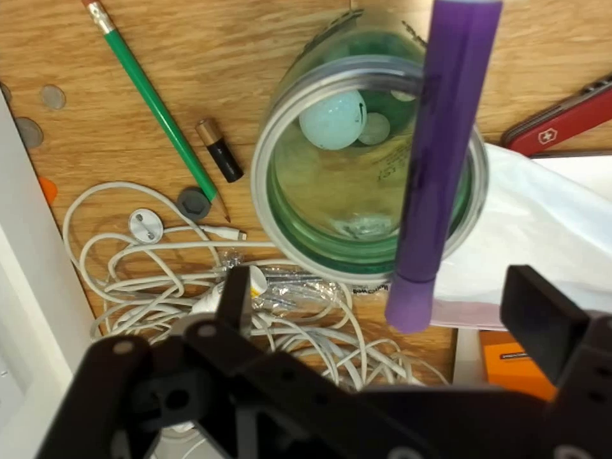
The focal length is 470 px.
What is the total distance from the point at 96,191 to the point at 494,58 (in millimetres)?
309

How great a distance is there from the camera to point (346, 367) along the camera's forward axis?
16.29 inches

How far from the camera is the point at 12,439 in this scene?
1.134ft

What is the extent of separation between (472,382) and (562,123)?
227 mm

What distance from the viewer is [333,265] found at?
195 millimetres

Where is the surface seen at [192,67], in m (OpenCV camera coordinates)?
(-0.078, -0.112, 0.320)

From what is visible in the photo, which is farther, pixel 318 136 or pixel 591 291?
pixel 591 291

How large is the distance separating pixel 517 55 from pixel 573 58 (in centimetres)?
3.3

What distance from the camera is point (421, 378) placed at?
421 millimetres

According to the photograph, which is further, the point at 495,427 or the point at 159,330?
the point at 159,330

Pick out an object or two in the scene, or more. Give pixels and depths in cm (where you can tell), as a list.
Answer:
- smaller disc (375, 129): 31.8 cm
- pale blue ball (332, 119): 28.6 cm
- crinkled clear packet (327, 294)
- purple marker (438, 141): 14.0 cm

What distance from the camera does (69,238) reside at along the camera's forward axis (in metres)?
0.403

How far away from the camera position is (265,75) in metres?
0.318

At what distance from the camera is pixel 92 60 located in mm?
324

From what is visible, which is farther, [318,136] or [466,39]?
[318,136]

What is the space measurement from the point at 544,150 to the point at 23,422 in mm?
435

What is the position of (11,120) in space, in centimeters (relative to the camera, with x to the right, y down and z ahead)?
(-22.5, -8.4, 35.0)

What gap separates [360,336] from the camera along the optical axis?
384 mm
